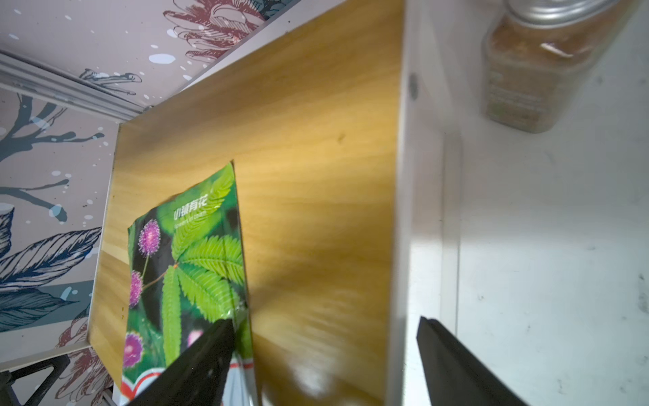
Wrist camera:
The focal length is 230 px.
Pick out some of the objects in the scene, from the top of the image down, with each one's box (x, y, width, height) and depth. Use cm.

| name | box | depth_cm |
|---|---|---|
| glass spice jar | [483, 0, 153, 133] | 11.0 |
| green seed packet | [120, 163, 134, 241] | 11.8 |

